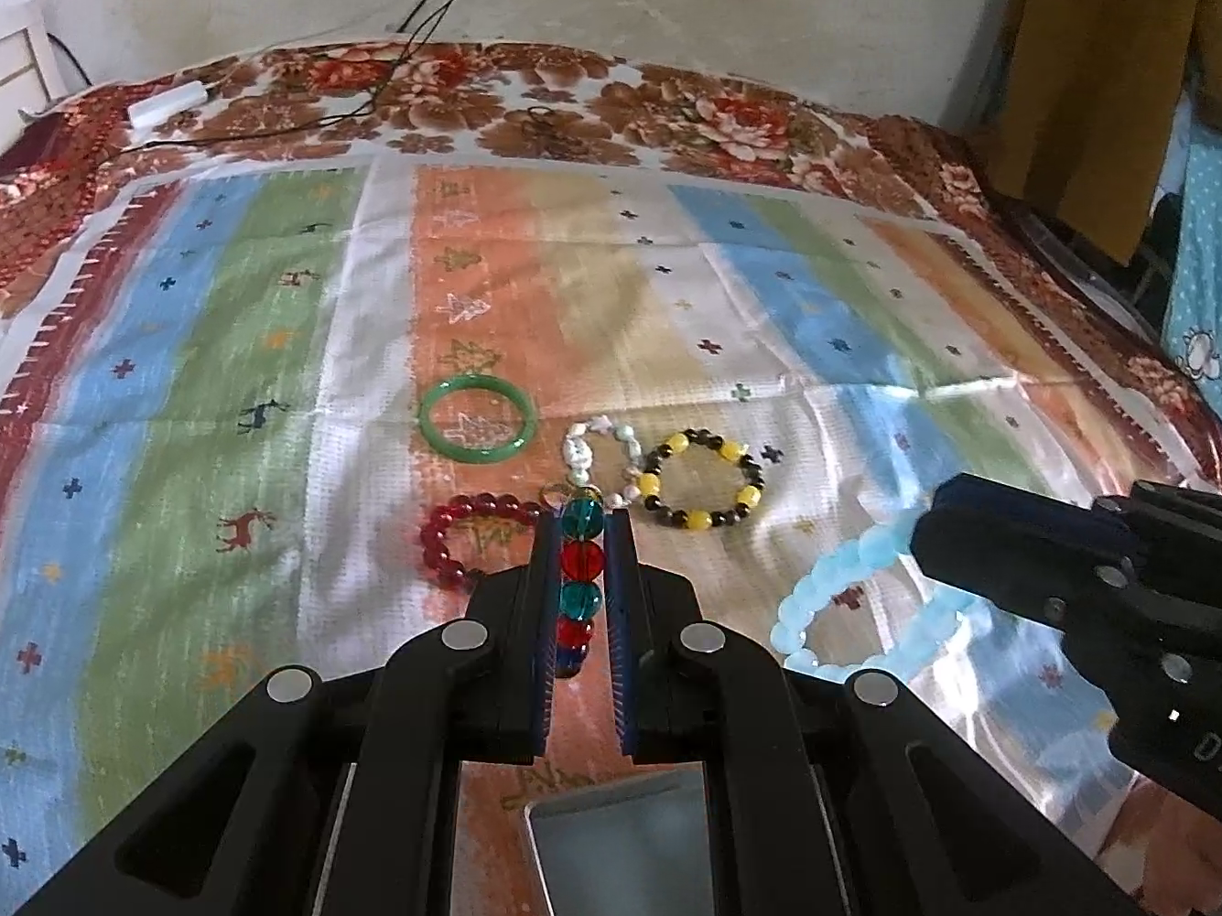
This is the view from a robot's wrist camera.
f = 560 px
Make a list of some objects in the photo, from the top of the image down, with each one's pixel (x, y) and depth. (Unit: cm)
1. white power adapter: [148, 113]; 62.2 cm
2. white bead bracelet: [577, 452]; 34.8 cm
3. black and yellow bracelet: [649, 483]; 33.7 cm
4. dark red bead bracelet: [450, 572]; 27.3 cm

